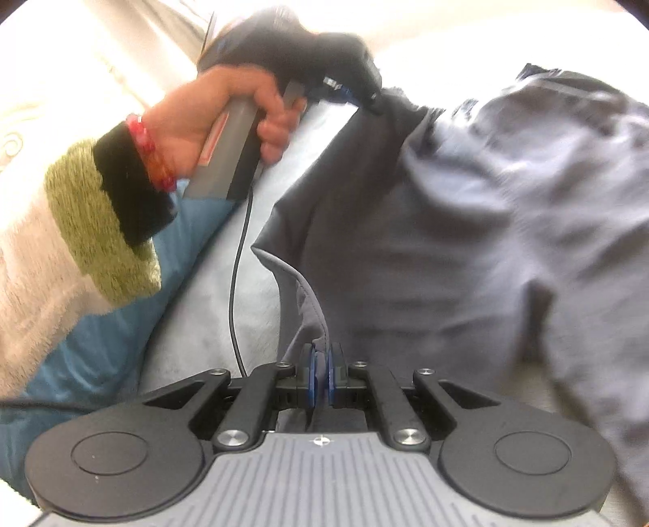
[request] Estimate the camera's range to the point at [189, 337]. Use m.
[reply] 0.361
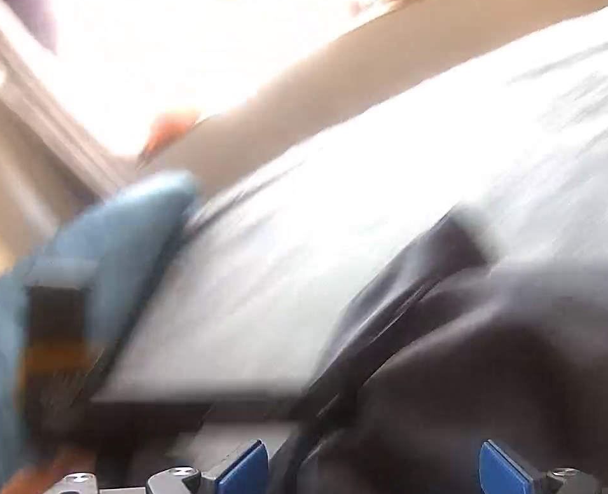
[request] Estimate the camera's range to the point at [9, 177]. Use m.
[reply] 1.430
